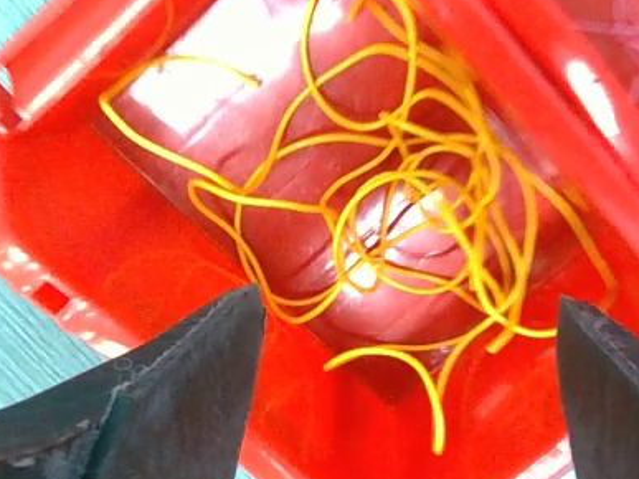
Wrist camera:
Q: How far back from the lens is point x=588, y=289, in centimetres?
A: Approximately 21.5 centimetres.
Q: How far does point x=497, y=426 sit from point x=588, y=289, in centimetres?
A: Approximately 5.1 centimetres.
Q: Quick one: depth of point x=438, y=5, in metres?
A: Approximately 0.149 metres.
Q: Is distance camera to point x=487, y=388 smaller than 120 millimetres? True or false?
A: False.
